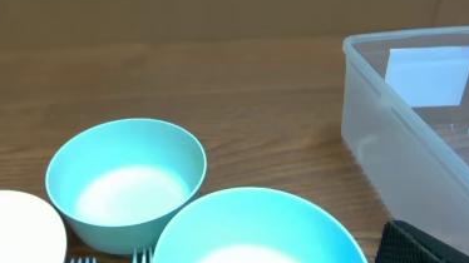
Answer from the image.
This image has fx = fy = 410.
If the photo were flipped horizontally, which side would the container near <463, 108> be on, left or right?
Left.

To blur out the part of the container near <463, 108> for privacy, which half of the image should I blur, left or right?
Right.

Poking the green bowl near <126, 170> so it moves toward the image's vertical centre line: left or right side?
Left.

